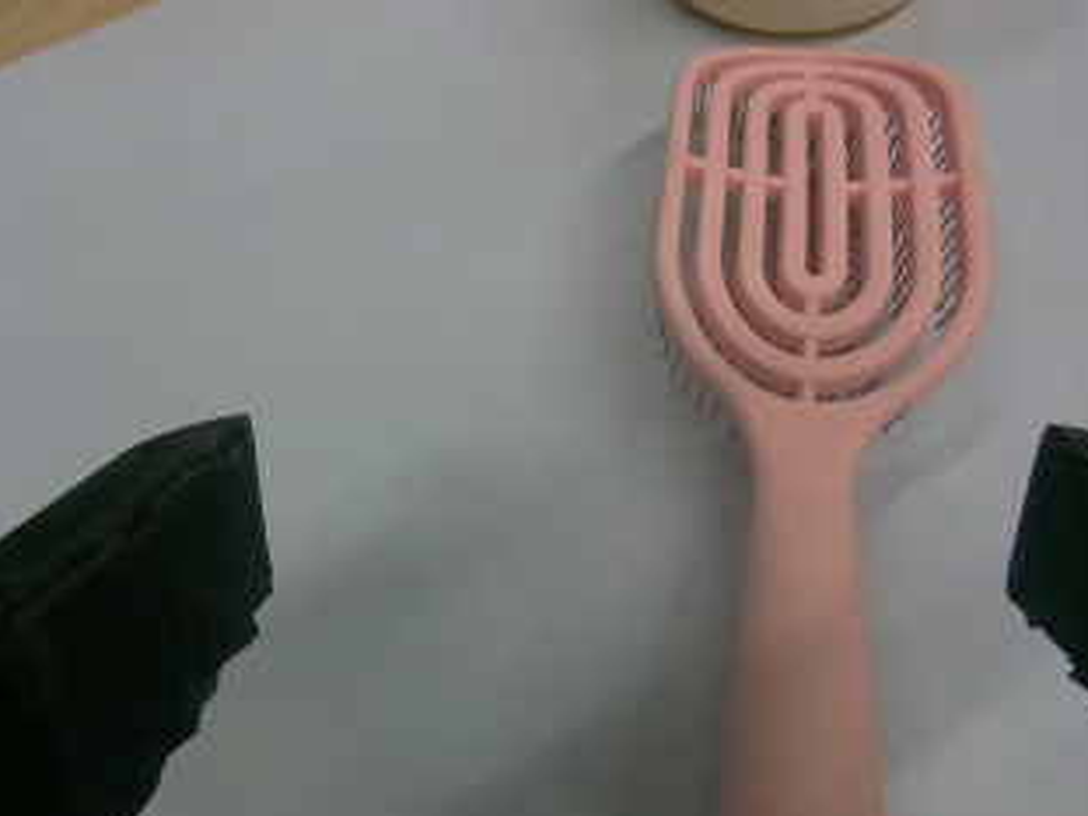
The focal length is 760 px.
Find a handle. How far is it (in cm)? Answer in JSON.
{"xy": [799, 786], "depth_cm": 12.5}
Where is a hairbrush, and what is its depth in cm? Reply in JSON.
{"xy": [820, 257], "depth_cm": 17.2}
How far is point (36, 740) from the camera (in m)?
0.057
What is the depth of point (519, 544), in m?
0.181
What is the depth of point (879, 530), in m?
0.174
